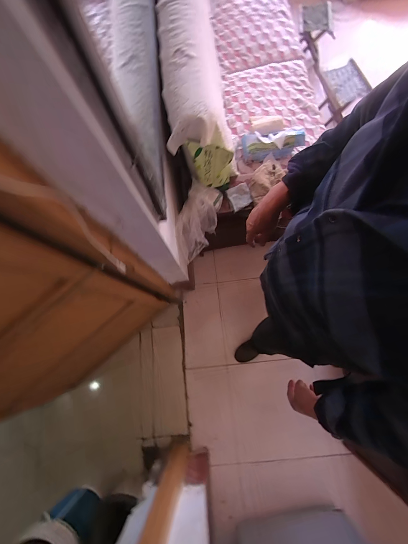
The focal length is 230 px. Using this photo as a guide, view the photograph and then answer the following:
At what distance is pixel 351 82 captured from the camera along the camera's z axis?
146.5cm

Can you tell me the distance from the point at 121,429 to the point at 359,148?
1.562 metres

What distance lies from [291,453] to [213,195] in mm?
1371

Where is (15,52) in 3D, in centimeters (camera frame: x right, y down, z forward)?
(-16.8, -19.5, 20.4)

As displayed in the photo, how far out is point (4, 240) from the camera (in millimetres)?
373

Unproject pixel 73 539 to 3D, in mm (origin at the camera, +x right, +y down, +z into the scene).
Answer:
(-561, 1148, 987)

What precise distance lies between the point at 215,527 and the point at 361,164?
169.9 cm

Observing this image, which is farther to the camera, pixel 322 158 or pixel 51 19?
pixel 322 158

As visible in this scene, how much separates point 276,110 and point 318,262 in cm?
127.5

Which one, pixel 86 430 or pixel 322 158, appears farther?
pixel 86 430

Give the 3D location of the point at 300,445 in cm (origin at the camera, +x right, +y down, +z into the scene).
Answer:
(51.7, 92.8, 123.2)

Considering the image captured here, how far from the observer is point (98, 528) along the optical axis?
1063mm

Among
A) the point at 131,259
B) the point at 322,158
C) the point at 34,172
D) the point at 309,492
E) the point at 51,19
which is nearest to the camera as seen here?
the point at 51,19

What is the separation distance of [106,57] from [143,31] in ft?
2.595

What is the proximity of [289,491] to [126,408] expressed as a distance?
95.2cm

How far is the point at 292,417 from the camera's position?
1277mm

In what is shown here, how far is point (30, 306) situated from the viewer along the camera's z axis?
52.9cm

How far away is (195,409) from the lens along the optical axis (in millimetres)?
1303

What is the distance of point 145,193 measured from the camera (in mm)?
470

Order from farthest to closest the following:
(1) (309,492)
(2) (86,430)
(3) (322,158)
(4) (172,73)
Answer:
1. (2) (86,430)
2. (1) (309,492)
3. (4) (172,73)
4. (3) (322,158)

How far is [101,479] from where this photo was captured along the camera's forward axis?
3.834 feet

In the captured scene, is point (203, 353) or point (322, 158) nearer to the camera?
point (322, 158)

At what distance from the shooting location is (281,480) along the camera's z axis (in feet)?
3.871
